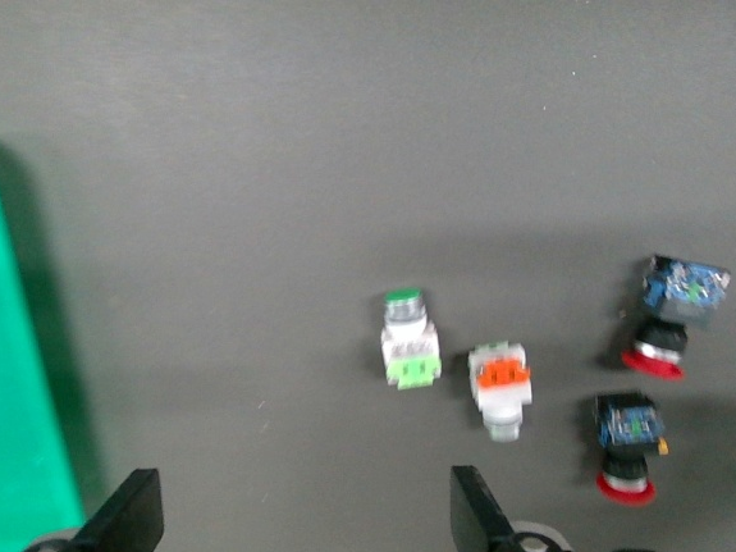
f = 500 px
Query: Is the green block at pixel [410, 345] less than 45 cm from the gripper's fingertips? Return JSON.
Result: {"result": true}
